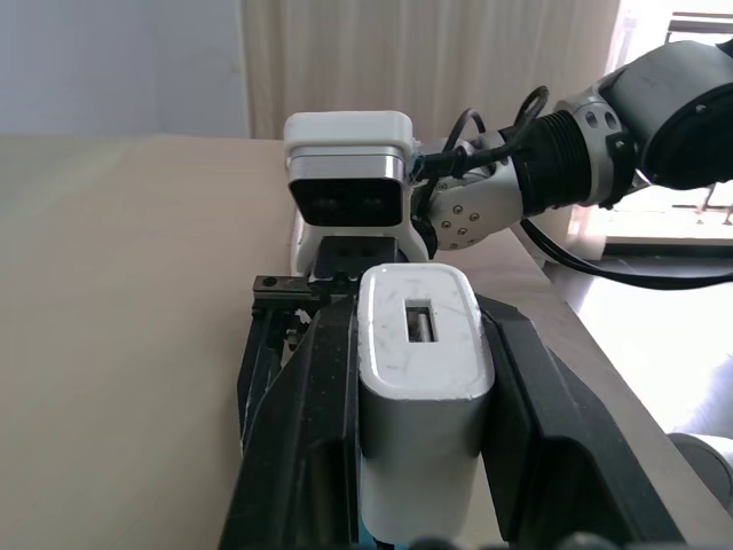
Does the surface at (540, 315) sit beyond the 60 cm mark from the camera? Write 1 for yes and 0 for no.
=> 0
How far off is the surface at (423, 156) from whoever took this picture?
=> 17.2 cm, roughly.
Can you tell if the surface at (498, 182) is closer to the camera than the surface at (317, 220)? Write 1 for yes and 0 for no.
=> 0
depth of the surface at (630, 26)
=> Roughly 121.1 cm.
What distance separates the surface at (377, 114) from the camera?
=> 15.5 cm from the camera.
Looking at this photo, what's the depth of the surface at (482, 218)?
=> I'd say 26.4 cm.
